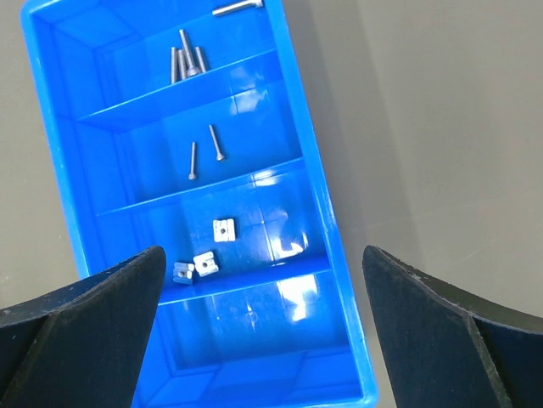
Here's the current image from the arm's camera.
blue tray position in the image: [327, 212]
